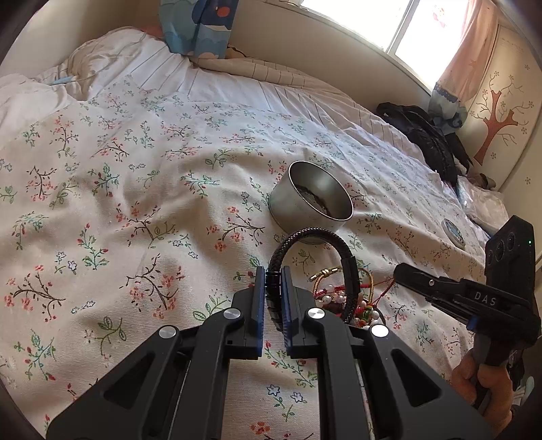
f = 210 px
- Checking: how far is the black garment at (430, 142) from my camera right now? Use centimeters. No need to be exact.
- 75 centimeters
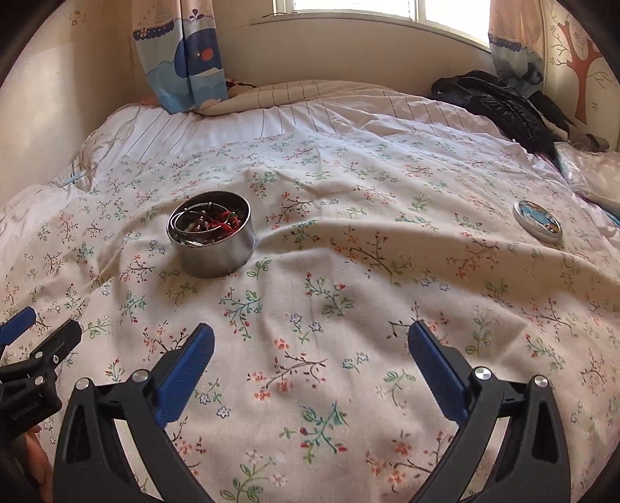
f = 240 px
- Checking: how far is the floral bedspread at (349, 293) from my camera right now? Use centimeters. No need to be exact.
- 20 centimeters
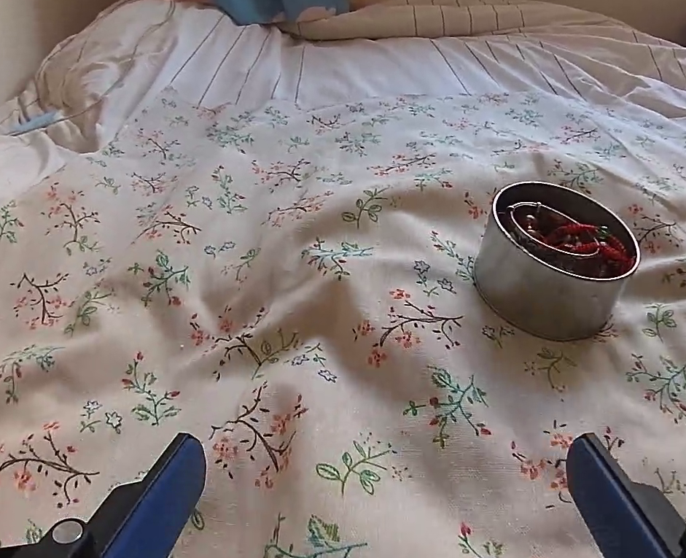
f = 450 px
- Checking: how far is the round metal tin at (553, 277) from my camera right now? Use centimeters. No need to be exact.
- 22 centimeters
